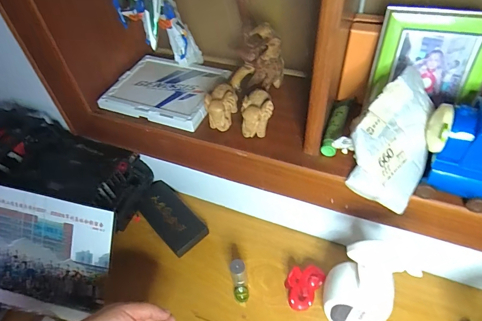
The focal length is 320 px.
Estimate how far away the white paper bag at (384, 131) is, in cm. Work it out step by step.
Edge pixels: (415, 67), (354, 193)
True size ~ 16.8 cm
Size in pixels = sqrt((415 - 354)**2 + (193 - 67)**2) = 140 px
Distance from the camera = focal length * true size / size in pixels = 320 * 16.8 / 140 = 38.4 cm
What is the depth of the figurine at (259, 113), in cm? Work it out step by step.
Edge pixels: (258, 88), (258, 137)
True size ~ 7.4 cm
Size in pixels = 137 - 88 = 49 px
Distance from the camera = focal length * true size / size in pixels = 320 * 7.4 / 49 = 48.3 cm
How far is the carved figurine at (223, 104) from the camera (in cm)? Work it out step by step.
Edge pixels: (221, 83), (221, 131)
True size ~ 7.6 cm
Size in pixels = 131 - 83 = 48 px
Distance from the camera = focal length * true size / size in pixels = 320 * 7.6 / 48 = 50.7 cm
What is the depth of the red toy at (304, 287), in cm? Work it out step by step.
Edge pixels: (305, 266), (305, 310)
True size ~ 7.1 cm
Size in pixels = 310 - 266 = 44 px
Distance from the camera = focal length * true size / size in pixels = 320 * 7.1 / 44 = 51.6 cm
